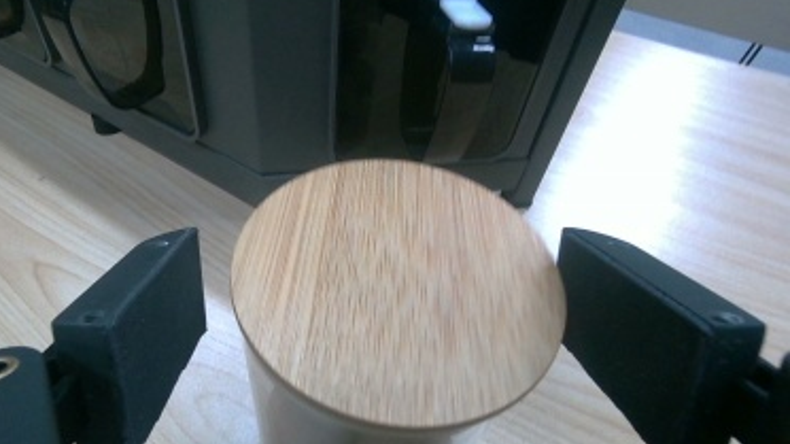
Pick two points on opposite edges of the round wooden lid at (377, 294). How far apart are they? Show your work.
Actual size ≈ 5.8 cm
Edges: (232, 294), (561, 294)
Size in the image = 561 − 232 = 329 px
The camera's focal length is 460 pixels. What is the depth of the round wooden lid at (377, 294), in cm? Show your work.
Distance = focal length × actual size ÷ size in the image = 460 × 5.8 ÷ 329 = 8.1 cm
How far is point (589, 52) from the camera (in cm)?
18.7
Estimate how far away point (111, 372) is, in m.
0.06
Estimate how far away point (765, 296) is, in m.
0.22
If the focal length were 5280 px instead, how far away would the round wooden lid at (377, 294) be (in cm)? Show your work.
Distance = focal length × actual size ÷ size in the image = 5280 × 5.8 ÷ 329 = 93.1 cm
